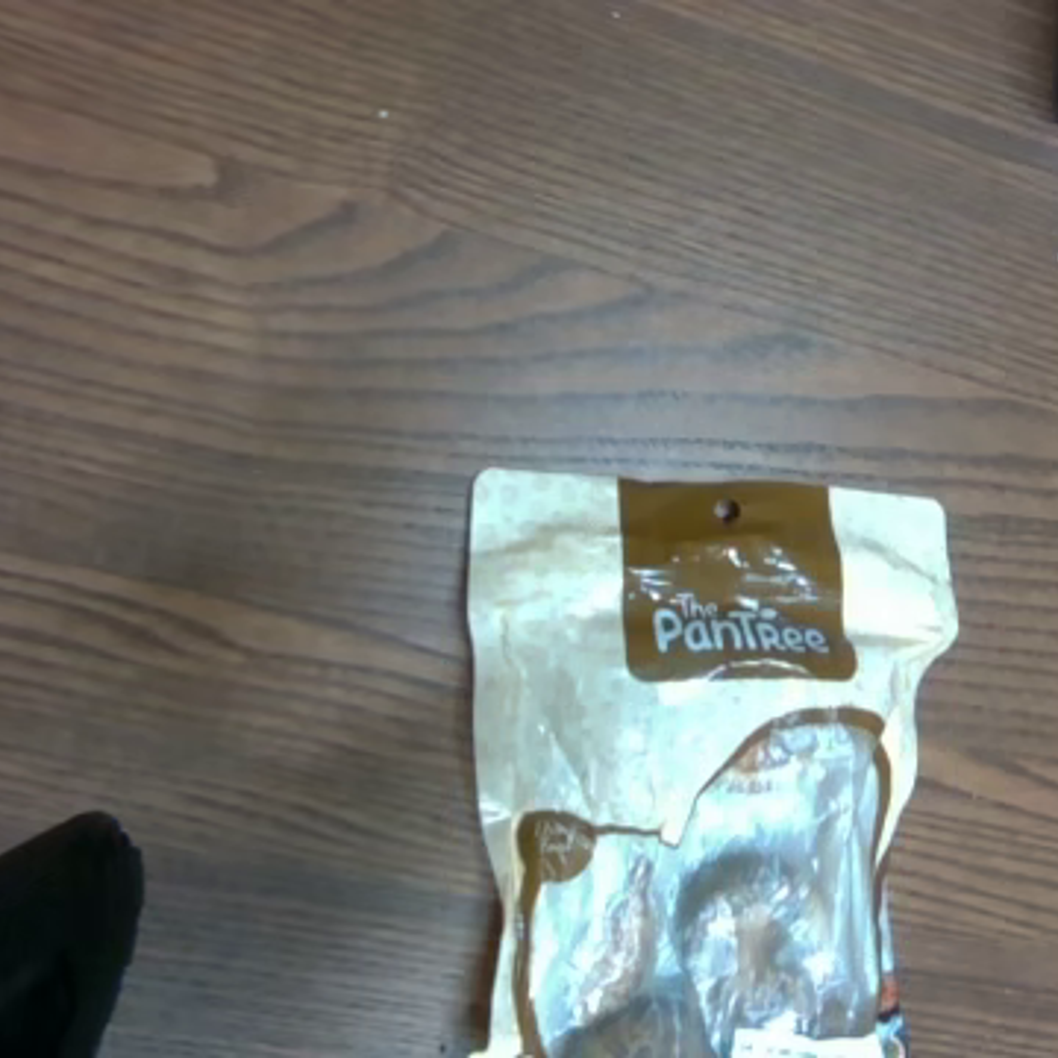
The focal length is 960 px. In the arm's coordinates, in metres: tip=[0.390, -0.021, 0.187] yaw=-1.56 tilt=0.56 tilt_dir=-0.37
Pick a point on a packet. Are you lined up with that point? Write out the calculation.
Packet: pixel (709, 618)
Where the gripper would land: (480, 685)
Gap right in the picture ≈ 0.069 m
Gap up in the picture ≈ 0.019 m
Picture right, in the arm's axes = (cos(yaw), sin(yaw)) = (cos(-1.56), sin(-1.56)) = (0.011, -1.000)
Picture up, in the arm's axes = (-sin(yaw), cos(yaw)) = (1.000, 0.011)
Move = gap right · picture right + gap up · picture up = 0.069 · (0.011, -1.000) + 0.019 · (1.000, 0.011) = (0.020, -0.069) m
Target = tip + move = (0.390, -0.021) + (0.020, -0.069) = (0.410, -0.090) m
Distance to move = √(0.020² + (-0.069)²) = 0.072 m
Lined up (within 0.02 m)? 0.072 ≥ 0.02, so no
